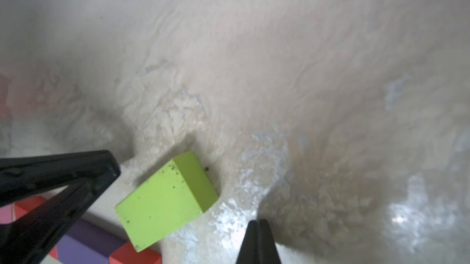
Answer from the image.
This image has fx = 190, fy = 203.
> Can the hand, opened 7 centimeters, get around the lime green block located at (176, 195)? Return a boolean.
True
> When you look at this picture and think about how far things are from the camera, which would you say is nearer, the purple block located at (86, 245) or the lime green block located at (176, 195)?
The lime green block
